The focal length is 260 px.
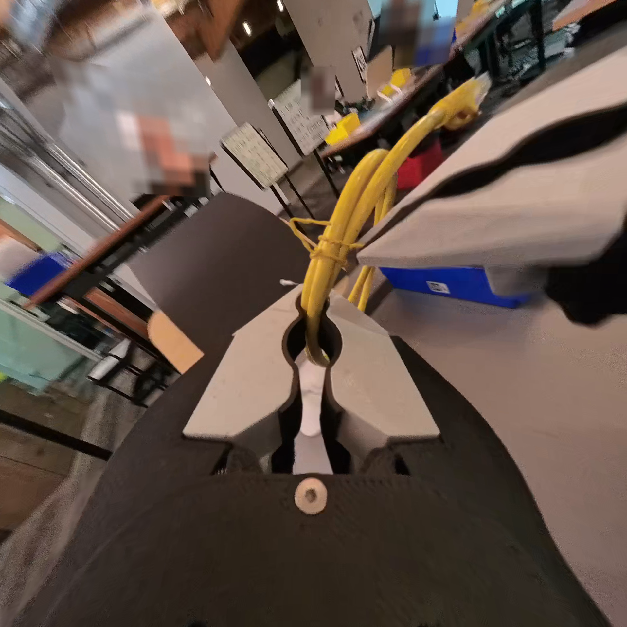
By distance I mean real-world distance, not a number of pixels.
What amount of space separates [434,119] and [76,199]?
15.092ft

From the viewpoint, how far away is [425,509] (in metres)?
0.047

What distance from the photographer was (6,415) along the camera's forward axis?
49.55 inches

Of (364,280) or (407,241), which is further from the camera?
(364,280)

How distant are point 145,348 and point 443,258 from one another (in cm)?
211.8

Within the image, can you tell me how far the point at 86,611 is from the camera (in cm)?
3.7

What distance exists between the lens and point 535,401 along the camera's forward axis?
0.351m

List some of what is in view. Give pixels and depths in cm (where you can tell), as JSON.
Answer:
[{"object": "blue bin", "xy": [451, 285], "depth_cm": 50.0}, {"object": "thin yellow twist tie", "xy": [333, 257]}, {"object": "clear plug", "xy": [473, 94]}, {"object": "curved black panel", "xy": [220, 271], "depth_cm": 51.7}, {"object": "grey table", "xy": [509, 407], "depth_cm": 36.3}]

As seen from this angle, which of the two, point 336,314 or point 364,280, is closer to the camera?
point 336,314

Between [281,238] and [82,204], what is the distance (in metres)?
4.179

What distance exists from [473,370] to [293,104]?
1784 mm

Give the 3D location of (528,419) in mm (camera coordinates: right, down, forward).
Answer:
(279, 137, 342)

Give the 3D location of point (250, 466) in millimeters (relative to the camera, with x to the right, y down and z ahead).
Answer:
(-14, 33, 57)

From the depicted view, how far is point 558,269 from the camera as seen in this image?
8.3 centimetres

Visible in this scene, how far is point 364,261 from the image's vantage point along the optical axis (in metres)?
0.097

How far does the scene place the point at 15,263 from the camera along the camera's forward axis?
1.180 metres

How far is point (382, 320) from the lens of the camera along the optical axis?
2.000ft

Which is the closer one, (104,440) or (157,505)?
(157,505)
